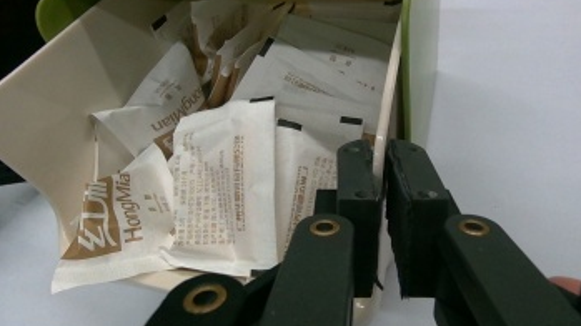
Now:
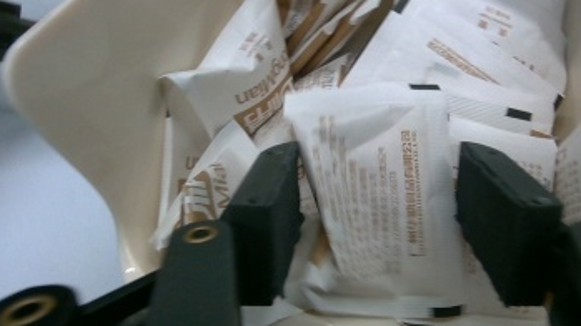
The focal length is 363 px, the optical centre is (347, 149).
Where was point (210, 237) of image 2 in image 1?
on the gripper
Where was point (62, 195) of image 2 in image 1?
out of view
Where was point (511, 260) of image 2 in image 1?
on the gripper
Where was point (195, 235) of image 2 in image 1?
on the gripper
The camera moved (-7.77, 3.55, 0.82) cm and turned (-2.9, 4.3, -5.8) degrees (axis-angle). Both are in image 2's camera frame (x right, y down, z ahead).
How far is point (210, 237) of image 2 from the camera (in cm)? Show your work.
Match in image 1: it moves with the camera, so can't triangulate
Depth by eye ≈ 6.5 cm
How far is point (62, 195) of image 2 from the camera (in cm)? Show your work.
Match in image 1: out of view, so can't triangulate
Depth by eye ≈ 18.1 cm
